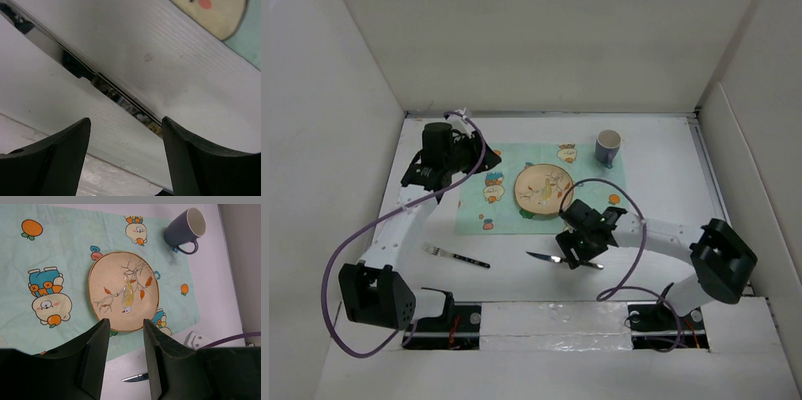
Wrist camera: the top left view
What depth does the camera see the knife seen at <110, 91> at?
15.5 cm

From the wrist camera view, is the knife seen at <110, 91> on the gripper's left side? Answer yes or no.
yes

